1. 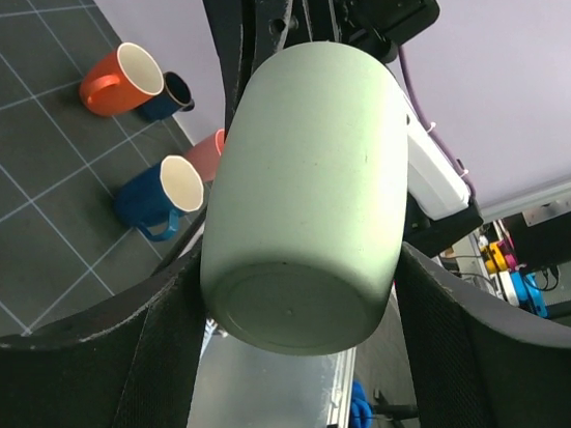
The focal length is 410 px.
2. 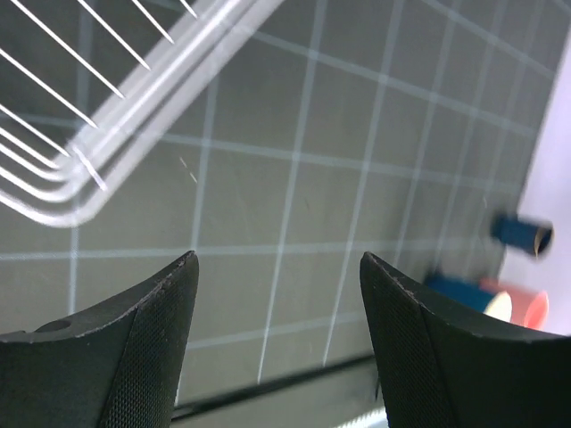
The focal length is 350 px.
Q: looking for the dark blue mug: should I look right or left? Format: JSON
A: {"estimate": "right"}
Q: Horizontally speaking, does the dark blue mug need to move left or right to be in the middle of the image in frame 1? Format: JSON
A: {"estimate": "right"}
